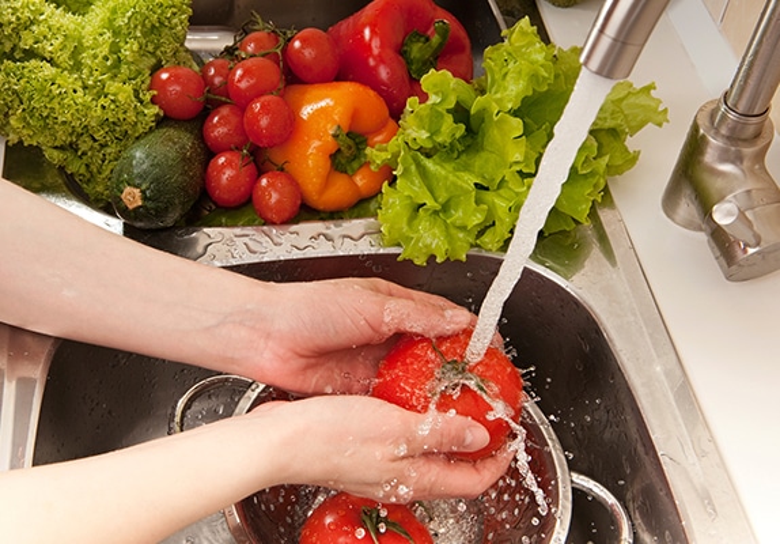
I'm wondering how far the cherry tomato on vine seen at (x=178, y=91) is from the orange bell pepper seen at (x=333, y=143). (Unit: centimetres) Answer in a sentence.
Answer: The distance of the orange bell pepper seen at (x=333, y=143) from the cherry tomato on vine seen at (x=178, y=91) is about 10.9 cm.
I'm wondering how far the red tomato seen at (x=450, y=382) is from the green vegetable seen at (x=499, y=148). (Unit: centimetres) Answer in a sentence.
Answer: The distance of the green vegetable seen at (x=499, y=148) from the red tomato seen at (x=450, y=382) is about 16.2 cm.
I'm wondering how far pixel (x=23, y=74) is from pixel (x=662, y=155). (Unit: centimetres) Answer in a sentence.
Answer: The distance of pixel (x=662, y=155) from pixel (x=23, y=74) is about 43.1 cm.
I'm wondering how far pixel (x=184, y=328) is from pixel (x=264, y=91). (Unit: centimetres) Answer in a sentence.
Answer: The distance of pixel (x=264, y=91) from pixel (x=184, y=328) is about 18.4 cm.
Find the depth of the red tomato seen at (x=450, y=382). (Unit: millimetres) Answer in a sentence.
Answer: The estimated depth of the red tomato seen at (x=450, y=382) from the camera is 821 mm.
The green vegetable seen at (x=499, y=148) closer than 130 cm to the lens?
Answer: yep
